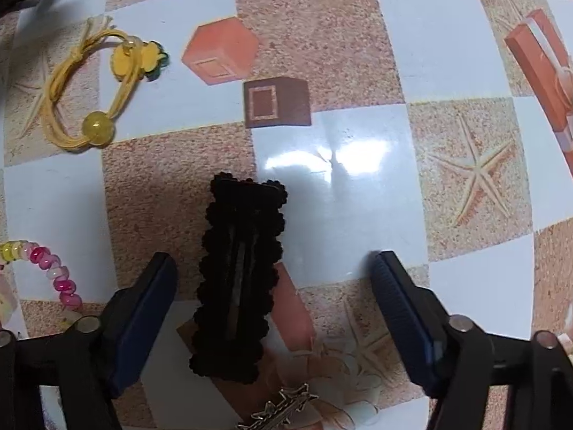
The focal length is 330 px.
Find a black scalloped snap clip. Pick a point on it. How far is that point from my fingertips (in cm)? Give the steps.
Where the fingertips would meet: pixel (275, 264), depth ≈ 12.9 cm
Black scalloped snap clip: pixel (241, 244), depth ≈ 11.6 cm
Forward = object depth − fingertip depth = 11.6 − 12.9 = -1.3 cm
Right of the fingertips ≈ -1.2 cm
Down from the fingertips ≈ -1.1 cm
Distance = √(forward² + right² + down²) = √((-1.3)² + (-1.2)² + (-1.1)²) = 2.1 cm
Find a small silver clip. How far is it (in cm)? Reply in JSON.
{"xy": [271, 417], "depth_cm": 11.1}
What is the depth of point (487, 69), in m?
0.128
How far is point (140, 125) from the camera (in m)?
0.127
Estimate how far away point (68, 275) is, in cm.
12.1
